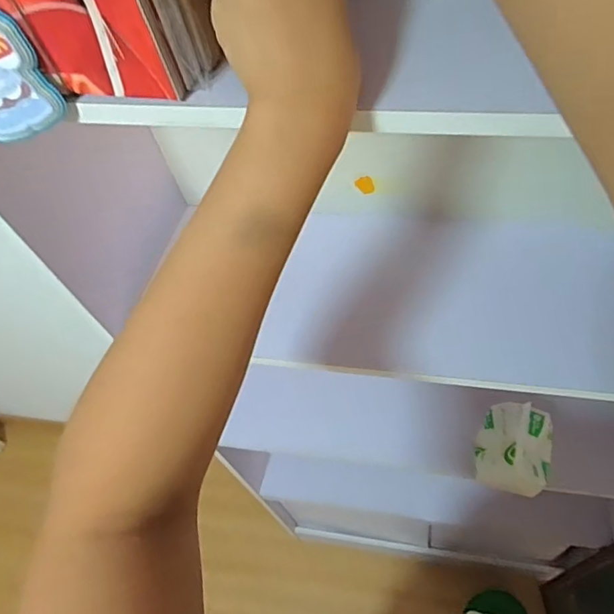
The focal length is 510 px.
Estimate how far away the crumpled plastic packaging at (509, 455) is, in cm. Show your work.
Edge pixels: (514, 402), (514, 494)
Physical span ≈ 14.2 cm
Span in the image = 494 - 402 = 92 px
Distance from the camera = focal length × physical span / span in the image = 510 × 14.2 / 92 = 78.7 cm
